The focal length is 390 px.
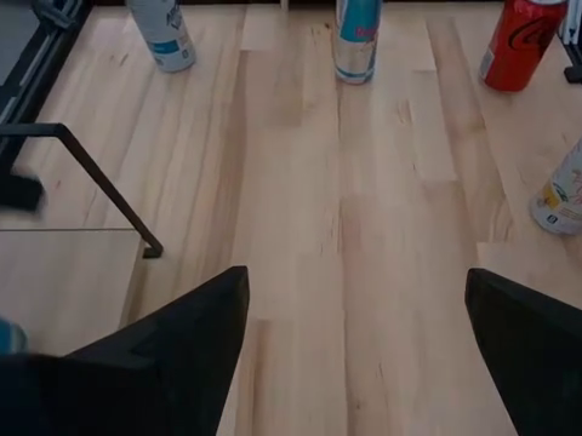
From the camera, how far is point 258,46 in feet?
1.914

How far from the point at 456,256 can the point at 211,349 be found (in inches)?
14.15

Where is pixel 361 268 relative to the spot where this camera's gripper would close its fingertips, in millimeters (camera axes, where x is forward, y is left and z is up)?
(282, -50, -30)

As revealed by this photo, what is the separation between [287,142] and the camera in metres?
0.482

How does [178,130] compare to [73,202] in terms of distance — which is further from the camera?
[178,130]

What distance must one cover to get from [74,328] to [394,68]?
1.588 feet

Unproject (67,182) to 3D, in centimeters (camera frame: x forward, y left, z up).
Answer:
(47.8, 25.5, 4.1)

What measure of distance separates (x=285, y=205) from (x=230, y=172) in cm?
8.0

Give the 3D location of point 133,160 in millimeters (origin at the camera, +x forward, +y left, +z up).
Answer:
(486, 184, 68)

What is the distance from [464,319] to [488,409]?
0.079m

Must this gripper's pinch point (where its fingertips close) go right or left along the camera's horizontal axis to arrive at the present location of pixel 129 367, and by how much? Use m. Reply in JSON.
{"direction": "left", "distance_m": 0.043}

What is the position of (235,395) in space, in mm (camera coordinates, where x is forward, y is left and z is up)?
(340, 46, -152)

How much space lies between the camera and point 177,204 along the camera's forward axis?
0.448 m

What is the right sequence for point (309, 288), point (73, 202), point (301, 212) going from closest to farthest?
1. point (309, 288)
2. point (301, 212)
3. point (73, 202)

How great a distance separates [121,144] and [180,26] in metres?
0.173

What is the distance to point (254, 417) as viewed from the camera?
12.97 inches

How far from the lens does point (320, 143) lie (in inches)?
18.78

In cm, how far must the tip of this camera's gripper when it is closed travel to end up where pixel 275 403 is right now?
26.6

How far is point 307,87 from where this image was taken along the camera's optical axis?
53.0 cm

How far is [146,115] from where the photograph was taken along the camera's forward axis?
524 millimetres

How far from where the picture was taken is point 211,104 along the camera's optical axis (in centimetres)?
52.6

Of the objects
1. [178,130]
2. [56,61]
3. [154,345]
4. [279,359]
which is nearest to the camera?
[154,345]

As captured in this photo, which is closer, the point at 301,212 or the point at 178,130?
the point at 301,212

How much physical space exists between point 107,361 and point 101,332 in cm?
31.1

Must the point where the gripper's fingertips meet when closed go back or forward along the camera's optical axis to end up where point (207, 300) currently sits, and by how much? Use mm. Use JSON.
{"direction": "back", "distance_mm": 26}

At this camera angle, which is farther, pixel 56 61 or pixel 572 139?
pixel 56 61

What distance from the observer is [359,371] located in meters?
0.340
